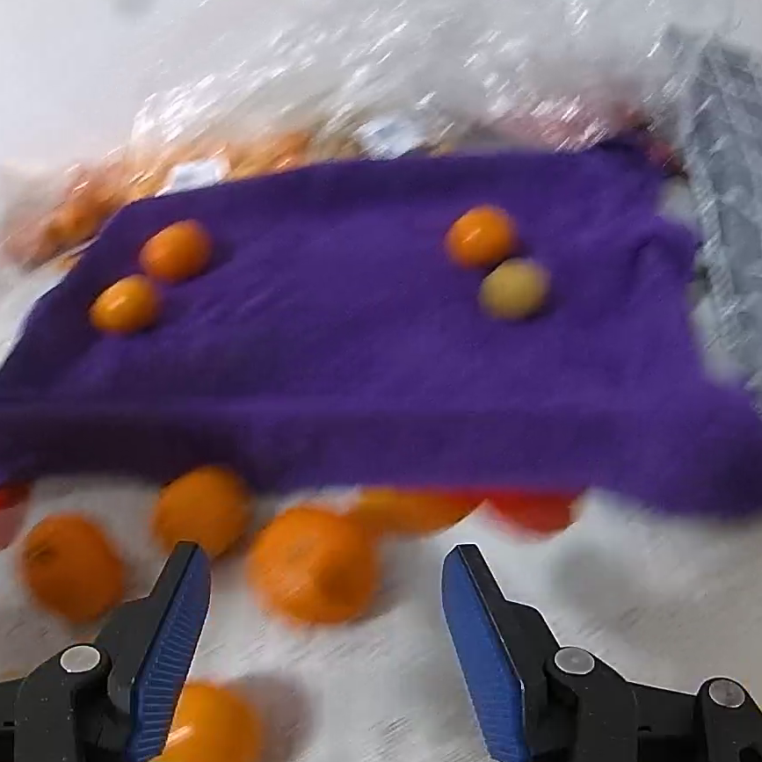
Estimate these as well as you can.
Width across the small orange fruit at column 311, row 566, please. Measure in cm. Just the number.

4.1

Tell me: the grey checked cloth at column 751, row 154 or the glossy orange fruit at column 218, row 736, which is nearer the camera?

glossy orange fruit

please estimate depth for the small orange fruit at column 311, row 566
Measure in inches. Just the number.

6.2

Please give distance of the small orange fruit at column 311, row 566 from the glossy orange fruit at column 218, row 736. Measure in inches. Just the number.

2.3

